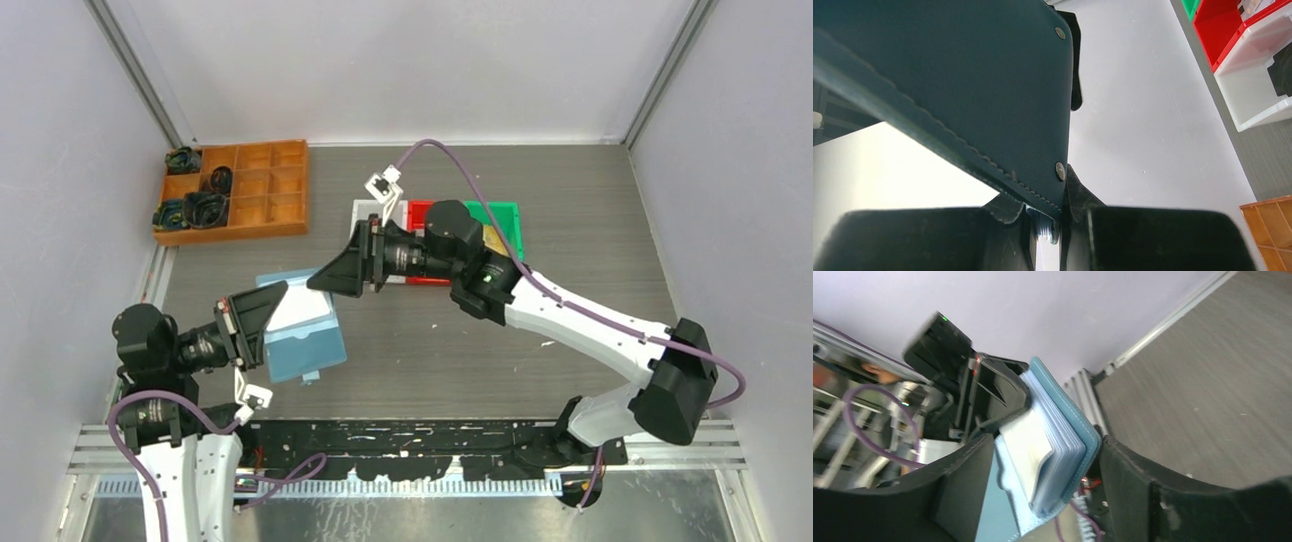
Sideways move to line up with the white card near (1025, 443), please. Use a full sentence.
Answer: Taken left-right from the claw, the white card near (1025, 443) is located 1.4 cm left.
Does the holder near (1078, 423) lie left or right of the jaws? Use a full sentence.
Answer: The side of the gripper that the holder near (1078, 423) is on is the right.
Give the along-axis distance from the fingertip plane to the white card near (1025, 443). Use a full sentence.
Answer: Depth-wise, along the approach, the white card near (1025, 443) lies in front of the fingers by 0.8 cm.
